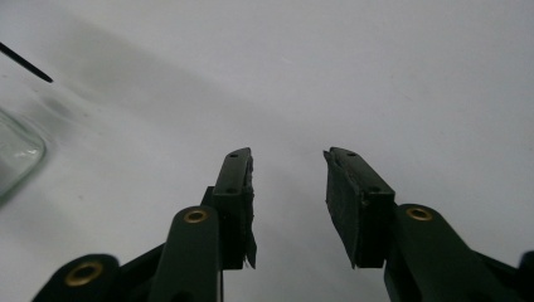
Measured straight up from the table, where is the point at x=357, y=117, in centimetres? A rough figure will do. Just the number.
0

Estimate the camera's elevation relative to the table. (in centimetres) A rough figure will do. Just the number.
15

